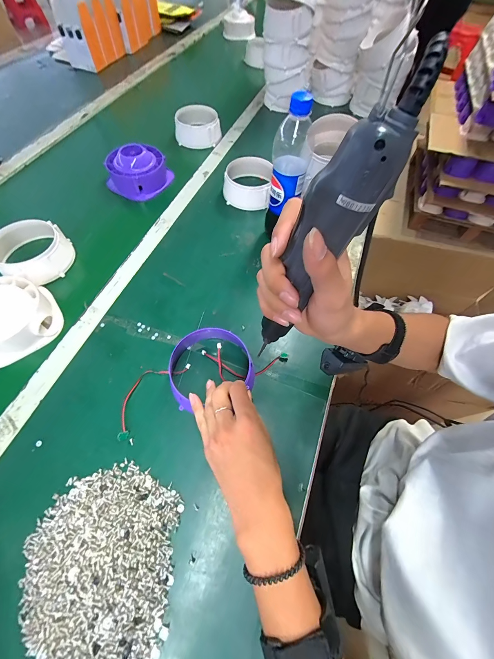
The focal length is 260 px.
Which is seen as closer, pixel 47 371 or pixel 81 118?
pixel 47 371

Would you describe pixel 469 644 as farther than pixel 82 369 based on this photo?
No

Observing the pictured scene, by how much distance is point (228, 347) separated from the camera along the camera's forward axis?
1.414 feet

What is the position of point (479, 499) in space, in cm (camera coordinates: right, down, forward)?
(23.5, 17.2, 26.4)

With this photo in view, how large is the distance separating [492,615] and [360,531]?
0.632 ft

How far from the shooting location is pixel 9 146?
0.740 m

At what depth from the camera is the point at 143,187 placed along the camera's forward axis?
23.97 inches

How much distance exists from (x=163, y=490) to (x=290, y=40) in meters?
1.068

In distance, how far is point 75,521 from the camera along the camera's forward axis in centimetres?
31.0

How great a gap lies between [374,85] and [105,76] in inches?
35.82

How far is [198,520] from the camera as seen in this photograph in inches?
12.73

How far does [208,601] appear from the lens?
0.934 feet

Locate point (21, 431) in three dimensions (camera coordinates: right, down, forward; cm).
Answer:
(-31.3, 14.1, 36.4)

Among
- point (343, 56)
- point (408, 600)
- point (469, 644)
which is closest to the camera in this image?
point (469, 644)

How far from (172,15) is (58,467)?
66.39 inches

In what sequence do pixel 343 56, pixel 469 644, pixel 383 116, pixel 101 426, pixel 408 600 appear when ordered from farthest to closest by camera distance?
pixel 343 56 > pixel 101 426 > pixel 408 600 > pixel 469 644 > pixel 383 116

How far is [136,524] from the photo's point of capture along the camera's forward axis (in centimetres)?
30.9

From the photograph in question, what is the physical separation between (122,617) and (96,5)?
1.452 meters

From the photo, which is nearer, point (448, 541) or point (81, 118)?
point (448, 541)

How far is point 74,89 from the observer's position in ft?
2.953

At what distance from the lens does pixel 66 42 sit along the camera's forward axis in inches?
32.86

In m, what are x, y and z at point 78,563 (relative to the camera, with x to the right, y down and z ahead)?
(-0.184, 0.255, 0.286)

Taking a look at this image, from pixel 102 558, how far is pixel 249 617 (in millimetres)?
170
